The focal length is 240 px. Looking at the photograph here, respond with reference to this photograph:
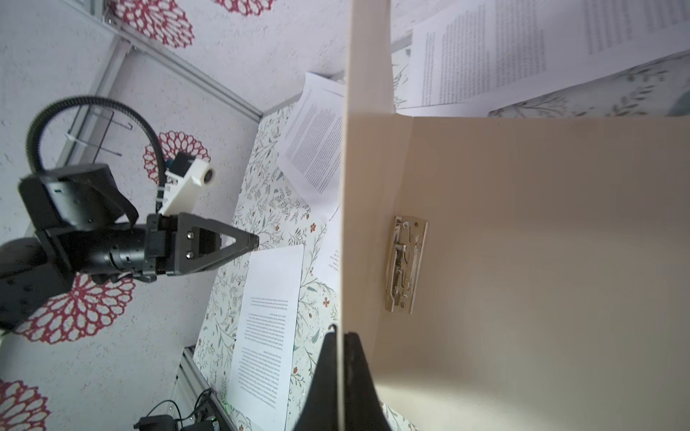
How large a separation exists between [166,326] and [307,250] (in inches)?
21.96

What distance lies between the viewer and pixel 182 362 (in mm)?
714

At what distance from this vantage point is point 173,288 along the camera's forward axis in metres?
0.707

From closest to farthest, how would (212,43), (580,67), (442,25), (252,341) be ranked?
(580,67)
(442,25)
(252,341)
(212,43)

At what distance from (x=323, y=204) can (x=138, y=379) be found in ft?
2.326

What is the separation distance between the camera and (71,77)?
555mm

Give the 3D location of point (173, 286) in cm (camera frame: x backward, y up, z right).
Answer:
(-70.7, -20.9, -49.7)

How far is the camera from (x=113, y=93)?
609 mm

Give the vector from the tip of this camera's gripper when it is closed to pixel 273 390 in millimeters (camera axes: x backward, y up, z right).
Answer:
(-331, -247, -121)

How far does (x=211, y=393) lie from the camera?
1.810ft

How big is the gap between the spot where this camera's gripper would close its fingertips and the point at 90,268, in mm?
342

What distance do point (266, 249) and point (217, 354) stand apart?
277 mm

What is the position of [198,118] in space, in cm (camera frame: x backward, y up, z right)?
(-74.8, 26.6, -44.6)

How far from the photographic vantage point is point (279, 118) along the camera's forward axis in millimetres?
711

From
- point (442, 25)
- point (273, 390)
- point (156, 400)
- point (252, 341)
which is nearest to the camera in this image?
point (442, 25)

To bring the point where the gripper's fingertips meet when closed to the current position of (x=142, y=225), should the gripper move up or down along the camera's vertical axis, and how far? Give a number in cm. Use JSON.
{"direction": "up", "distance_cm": 3.3}

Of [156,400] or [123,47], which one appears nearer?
[123,47]

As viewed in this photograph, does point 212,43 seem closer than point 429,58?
No

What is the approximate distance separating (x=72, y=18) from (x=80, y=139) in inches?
10.17

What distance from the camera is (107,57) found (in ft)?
1.916

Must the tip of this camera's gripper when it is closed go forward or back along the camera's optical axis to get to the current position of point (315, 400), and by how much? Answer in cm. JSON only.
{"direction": "back", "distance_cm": 3.2}

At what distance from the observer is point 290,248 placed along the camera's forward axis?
19.82 inches

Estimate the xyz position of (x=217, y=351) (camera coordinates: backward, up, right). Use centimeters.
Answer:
(-59.6, -32.7, -31.0)

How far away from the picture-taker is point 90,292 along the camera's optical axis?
588mm

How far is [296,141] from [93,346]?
2.254 feet

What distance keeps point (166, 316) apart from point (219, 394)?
0.981ft

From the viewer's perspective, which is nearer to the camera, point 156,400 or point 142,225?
point 142,225
